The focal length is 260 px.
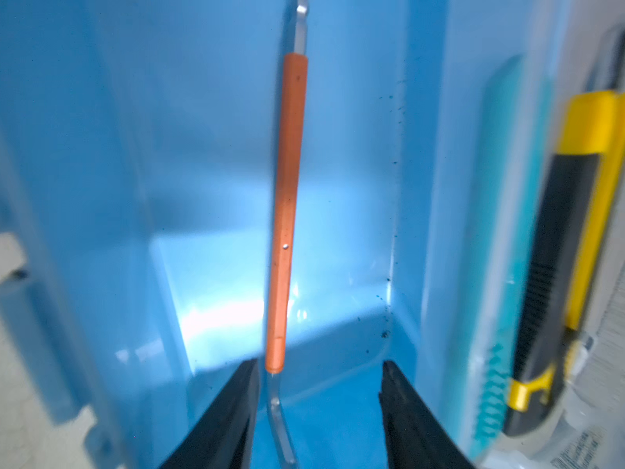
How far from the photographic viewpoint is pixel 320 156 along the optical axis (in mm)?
139

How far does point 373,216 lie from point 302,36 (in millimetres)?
98

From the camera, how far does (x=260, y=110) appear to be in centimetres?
12.1

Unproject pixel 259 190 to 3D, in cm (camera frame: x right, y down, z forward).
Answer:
(-2.7, -2.1, 13.2)

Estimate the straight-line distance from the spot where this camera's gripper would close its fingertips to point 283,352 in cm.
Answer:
6.9

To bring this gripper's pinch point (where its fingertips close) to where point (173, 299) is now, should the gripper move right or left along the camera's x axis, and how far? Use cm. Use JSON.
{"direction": "left", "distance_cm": 7.0}

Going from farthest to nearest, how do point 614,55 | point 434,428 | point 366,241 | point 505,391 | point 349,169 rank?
point 366,241 > point 349,169 > point 505,391 > point 614,55 > point 434,428

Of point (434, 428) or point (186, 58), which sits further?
point (186, 58)

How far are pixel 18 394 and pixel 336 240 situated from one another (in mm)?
164

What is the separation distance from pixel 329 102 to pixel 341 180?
0.126ft

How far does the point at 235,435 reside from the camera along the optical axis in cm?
7.5

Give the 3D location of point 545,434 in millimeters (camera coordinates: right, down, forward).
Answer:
(120, 95, 135)

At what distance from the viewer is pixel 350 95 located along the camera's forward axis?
0.136 meters

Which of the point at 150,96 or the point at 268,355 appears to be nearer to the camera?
the point at 150,96

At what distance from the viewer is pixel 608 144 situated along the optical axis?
0.089 m

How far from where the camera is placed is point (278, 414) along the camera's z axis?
169mm

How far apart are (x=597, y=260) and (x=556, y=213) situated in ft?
0.103

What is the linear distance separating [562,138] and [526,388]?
9.8cm

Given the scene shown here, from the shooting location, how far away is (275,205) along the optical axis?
13.7 cm

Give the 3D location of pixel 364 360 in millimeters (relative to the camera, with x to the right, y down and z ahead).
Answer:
(39, 89, 200)

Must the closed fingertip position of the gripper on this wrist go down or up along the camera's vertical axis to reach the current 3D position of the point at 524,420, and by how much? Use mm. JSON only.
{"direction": "down", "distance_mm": 34}

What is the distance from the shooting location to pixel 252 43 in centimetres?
11.2

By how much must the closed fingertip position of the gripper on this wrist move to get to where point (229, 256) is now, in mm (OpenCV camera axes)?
(-44, -37, 42)

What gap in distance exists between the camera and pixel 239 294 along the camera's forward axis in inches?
5.73

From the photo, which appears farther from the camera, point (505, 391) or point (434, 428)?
point (505, 391)

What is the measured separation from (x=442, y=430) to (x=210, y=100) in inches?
5.22

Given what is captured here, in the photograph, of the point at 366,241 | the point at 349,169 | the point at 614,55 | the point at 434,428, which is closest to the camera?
the point at 434,428
